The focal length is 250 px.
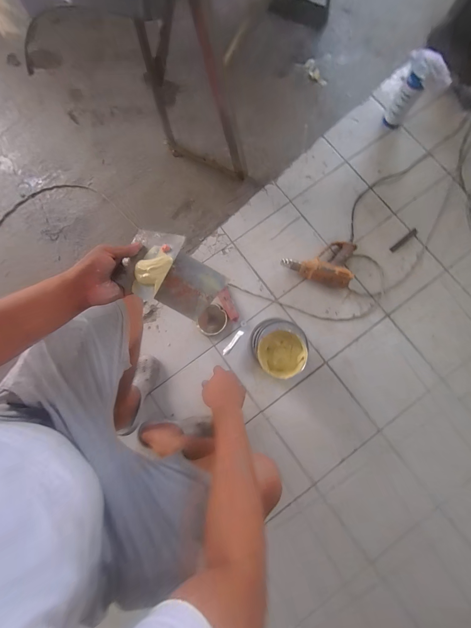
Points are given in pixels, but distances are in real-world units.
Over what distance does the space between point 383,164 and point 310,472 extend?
4.286 ft

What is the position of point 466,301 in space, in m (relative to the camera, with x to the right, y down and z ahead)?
(0.947, -0.051, 1.021)

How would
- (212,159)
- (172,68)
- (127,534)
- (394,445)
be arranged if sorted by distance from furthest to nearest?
(172,68), (212,159), (394,445), (127,534)

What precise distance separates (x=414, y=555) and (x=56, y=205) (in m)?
1.915

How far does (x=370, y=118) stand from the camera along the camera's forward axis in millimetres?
1144

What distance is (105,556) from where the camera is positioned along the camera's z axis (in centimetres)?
36.7

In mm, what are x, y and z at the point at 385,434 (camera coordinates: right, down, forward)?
(550, 443, 914)

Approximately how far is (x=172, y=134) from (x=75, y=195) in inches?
20.12

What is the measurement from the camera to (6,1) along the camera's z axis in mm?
1069

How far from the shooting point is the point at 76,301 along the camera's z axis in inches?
14.58

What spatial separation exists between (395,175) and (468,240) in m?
0.406

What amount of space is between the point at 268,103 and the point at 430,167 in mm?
772

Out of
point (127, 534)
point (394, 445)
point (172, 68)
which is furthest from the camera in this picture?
point (172, 68)

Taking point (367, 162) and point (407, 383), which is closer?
point (407, 383)

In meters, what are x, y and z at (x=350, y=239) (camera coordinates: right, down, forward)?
(0.471, -0.305, 1.021)

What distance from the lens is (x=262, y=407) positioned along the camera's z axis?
0.932 metres

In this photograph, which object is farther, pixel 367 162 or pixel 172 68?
pixel 172 68

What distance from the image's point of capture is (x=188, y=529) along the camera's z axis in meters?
0.417

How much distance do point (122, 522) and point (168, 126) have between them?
1382mm

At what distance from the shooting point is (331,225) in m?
1.033

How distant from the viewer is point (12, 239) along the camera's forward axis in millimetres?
1108

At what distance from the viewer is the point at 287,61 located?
48.99 inches
